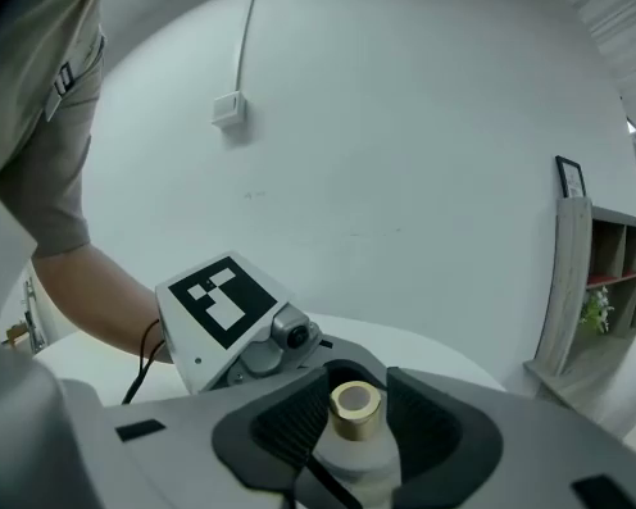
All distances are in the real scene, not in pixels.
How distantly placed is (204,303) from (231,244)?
19.39 inches

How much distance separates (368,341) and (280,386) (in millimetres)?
287

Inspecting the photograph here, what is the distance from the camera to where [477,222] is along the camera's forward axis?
416 millimetres

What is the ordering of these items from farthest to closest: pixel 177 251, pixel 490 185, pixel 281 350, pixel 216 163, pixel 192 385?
pixel 177 251 > pixel 216 163 > pixel 490 185 > pixel 281 350 > pixel 192 385

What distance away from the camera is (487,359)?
1.462 ft

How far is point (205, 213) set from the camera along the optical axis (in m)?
0.571

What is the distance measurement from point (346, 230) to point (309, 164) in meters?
0.196

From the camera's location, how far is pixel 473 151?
1.297ft

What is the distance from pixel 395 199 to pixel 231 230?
18.10 inches

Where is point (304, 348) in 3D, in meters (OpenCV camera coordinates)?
(-0.012, 0.069, 0.135)

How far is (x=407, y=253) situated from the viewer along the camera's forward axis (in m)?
0.468

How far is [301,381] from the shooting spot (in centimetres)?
8.7

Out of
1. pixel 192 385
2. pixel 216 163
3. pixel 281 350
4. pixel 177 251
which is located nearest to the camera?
pixel 192 385

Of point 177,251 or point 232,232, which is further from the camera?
point 177,251

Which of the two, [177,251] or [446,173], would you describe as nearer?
[446,173]

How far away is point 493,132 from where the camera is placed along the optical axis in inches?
14.66

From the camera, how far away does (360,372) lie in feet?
0.438

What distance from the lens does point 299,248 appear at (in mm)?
524

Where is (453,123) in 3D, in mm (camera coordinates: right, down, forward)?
(344, -370, 398)

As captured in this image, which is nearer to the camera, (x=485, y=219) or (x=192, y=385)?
(x=192, y=385)

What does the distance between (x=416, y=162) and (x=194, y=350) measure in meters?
0.547

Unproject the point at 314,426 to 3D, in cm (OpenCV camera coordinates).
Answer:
(-0.6, 9.6, 8.6)

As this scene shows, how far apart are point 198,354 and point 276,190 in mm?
483
